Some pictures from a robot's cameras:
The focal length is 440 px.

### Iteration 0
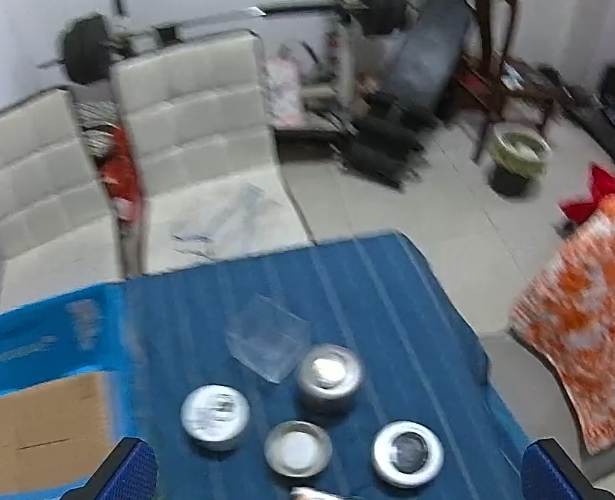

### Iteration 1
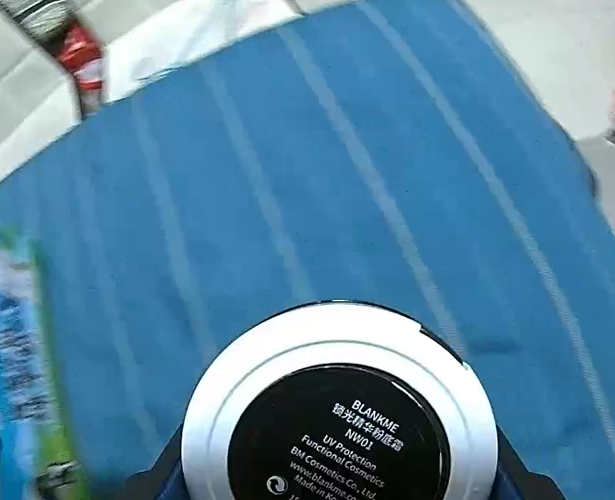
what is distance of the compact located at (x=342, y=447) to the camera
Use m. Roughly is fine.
0.08 meters
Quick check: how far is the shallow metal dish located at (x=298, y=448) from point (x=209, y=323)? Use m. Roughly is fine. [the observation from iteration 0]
0.21 meters
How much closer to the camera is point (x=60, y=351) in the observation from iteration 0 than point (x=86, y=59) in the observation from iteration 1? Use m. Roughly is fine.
0.66 meters
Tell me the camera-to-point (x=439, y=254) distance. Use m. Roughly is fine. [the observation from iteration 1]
0.25 meters
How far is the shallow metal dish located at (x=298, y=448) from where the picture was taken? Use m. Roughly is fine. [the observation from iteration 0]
0.43 meters
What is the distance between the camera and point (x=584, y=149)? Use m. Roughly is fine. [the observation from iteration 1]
0.55 meters
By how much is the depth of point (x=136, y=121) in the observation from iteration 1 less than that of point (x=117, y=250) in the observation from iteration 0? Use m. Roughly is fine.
0.77 meters
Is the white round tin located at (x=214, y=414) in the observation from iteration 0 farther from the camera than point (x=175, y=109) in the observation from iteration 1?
yes
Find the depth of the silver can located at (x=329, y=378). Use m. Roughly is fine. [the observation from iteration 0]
0.46 meters
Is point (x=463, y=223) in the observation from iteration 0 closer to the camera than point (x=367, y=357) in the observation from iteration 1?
no
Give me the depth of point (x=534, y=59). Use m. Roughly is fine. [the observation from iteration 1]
1.10 meters
